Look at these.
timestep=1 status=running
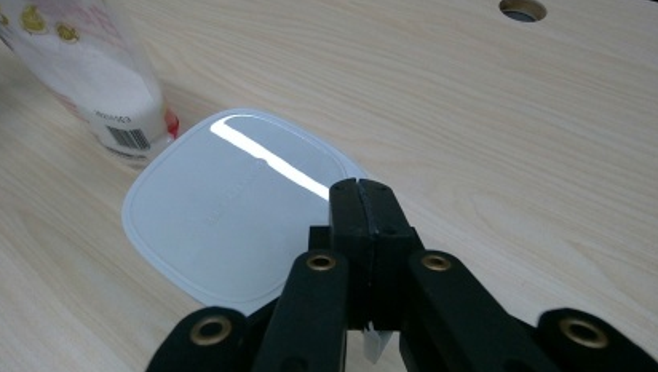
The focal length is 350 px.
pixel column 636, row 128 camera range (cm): 28.8
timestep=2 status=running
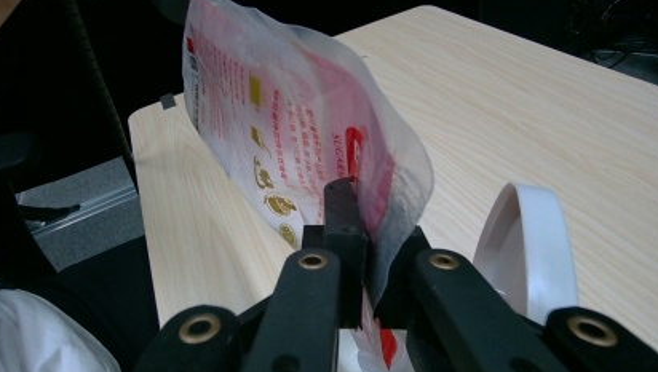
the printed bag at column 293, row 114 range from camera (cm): 13.2
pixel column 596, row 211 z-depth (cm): 30.7
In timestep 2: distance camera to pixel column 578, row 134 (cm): 37.6
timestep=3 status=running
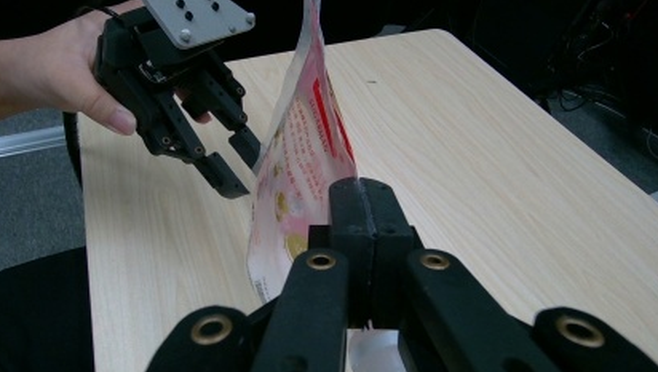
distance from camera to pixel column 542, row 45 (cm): 133.8
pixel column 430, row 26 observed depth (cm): 143.2
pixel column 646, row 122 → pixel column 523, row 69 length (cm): 60.3
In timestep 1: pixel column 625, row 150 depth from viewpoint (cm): 27.7
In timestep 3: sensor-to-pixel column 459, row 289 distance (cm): 6.4
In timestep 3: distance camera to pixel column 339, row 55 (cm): 54.3
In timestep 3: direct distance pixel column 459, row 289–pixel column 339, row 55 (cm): 52.9
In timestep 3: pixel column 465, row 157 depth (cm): 43.0
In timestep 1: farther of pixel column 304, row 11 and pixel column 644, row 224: pixel column 304, row 11
